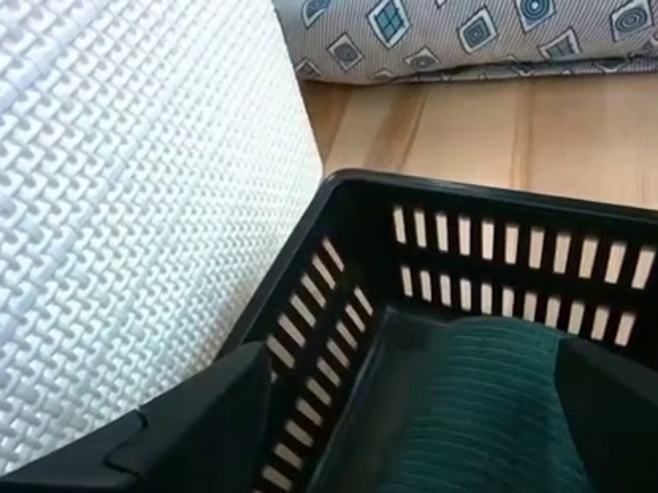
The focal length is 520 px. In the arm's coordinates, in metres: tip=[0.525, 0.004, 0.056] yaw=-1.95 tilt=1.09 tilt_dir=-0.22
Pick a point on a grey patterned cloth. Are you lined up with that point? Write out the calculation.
Grey patterned cloth: pixel (360, 40)
Spot straight below the gripper: (446, 409)
Gap right in the picture: about -0.024 m
Gap up in the picture: about 0.196 m
Picture right, in the arm's axes = (cos(yaw), sin(yaw)) = (cos(-1.95), sin(-1.95)) = (-0.370, -0.929)
Picture up, in the arm's axes = (-sin(yaw), cos(yaw)) = (0.929, -0.370)
Move = gap right * picture right + gap up * picture up = -0.024 * (-0.370, -0.929) + 0.196 * (0.929, -0.370) = (0.191, -0.050) m
Target = tip + move = (0.525, 0.004) + (0.191, -0.050) = (0.716, -0.046) m
Length of the move = sqrt(0.191^2 + (-0.050)^2) = 0.197 m
Lined up (within 0.02 m)? 0.197 >= 0.02, so no
